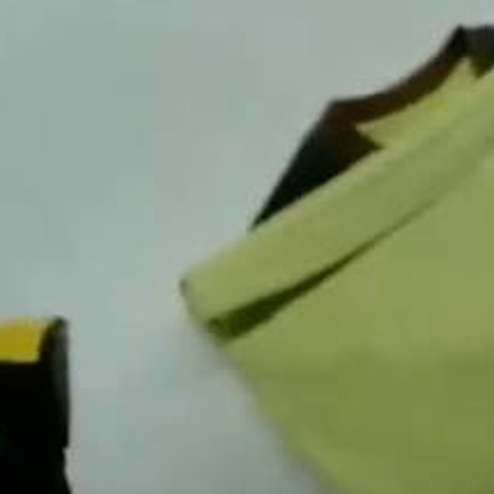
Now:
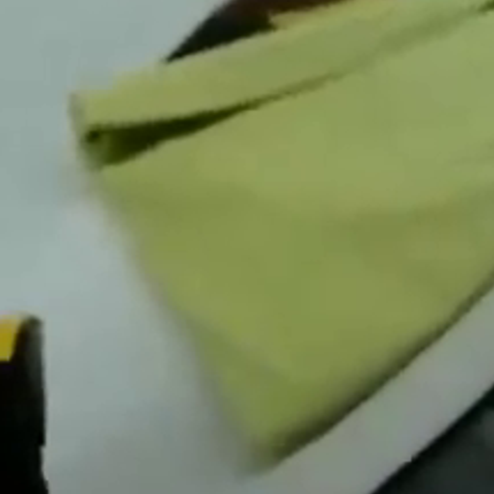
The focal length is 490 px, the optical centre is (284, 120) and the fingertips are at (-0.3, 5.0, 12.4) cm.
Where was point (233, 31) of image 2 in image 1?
[329, 156]
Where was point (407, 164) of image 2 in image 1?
out of view
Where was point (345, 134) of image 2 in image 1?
[460, 265]
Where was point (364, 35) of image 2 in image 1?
[463, 137]
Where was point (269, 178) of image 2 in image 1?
[393, 331]
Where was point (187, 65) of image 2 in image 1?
[292, 220]
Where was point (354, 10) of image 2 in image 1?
[448, 104]
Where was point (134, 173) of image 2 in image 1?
[259, 344]
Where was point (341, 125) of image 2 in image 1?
[455, 255]
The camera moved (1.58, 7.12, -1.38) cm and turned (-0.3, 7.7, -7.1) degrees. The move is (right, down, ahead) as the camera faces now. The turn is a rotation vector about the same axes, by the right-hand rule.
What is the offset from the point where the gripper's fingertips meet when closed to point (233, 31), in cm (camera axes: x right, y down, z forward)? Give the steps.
Match in image 1: (329, 156)
Lens distortion: small
Without the rotation = (329, 156) rotated by (0.3, -7.7, 7.1) degrees = (259, 155)
Disparity in y = 155 - 31 = 124 px
Pixels from centre = 155 - 120 = 35 px
Depth = (focal length · move down - pixels from centre · move ahead) / disparity = (490 · 7.12 - 35 · (-1.38)) / 124 = (3488.8 - (-48.3)) / 124 = 3537.1 / 124 = 28.5 cm
Right of the camera = (x - centre x) · depth / focal length = (233 - 284) · 28.5 / 490 = -3.0 cm
Down from the camera = (y - centre y) · depth / focal length = (31 - 120) · 28.5 / 490 = -5.2 cm
From the fingertips = (right, down, depth) - fingertips = (-3.0, -5.2, 28.5) - (-0.3, 5.0, 12.4) = (-2.7, -10.2, 16.1) cm
Between the fingers? no
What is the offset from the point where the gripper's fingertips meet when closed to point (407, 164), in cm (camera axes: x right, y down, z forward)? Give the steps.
Match in image 1: out of view, so can't triangulate
Estimated depth ≈ 24.2 cm
Right of the camera ≈ 6.3 cm
Down from the camera ≈ 2.2 cm
From the fingertips = (right, down, depth) - fingertips = (6.3, 2.2, 24.2) - (-0.3, 5.0, 12.4) = (6.6, -2.8, 11.8) cm
Between the fingers? no
